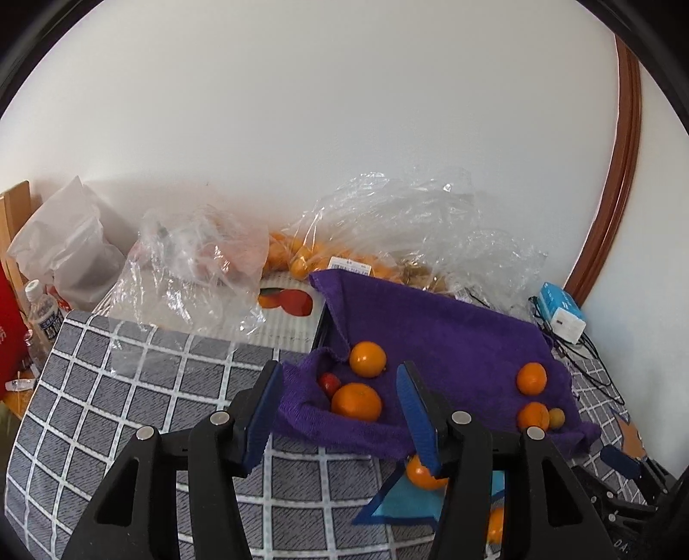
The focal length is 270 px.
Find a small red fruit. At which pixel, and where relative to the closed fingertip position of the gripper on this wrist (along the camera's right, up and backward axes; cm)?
(330, 381), offset (-0.8, -3.2, -7.5)

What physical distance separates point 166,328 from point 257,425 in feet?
0.666

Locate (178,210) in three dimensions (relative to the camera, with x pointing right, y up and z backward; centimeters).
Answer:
(-28.3, 15.4, -38.0)

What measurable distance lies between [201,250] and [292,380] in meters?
0.186

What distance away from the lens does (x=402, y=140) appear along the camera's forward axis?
35.2cm

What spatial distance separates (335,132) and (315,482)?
0.423 meters

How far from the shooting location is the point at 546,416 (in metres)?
0.196

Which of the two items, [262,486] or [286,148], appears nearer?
[262,486]

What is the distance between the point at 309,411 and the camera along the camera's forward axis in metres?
0.168

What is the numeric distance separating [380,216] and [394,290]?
0.400 feet

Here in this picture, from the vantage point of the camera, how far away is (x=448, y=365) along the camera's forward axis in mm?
278

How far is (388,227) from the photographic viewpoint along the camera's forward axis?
385mm

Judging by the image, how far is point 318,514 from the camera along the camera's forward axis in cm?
13.6

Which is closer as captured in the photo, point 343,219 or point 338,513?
point 338,513

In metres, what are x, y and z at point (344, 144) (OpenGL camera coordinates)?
(0.006, 0.233, -0.353)

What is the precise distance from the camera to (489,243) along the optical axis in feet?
1.239

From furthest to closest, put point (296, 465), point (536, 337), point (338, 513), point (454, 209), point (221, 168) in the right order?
point (454, 209)
point (221, 168)
point (536, 337)
point (296, 465)
point (338, 513)

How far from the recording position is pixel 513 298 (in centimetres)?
42.4
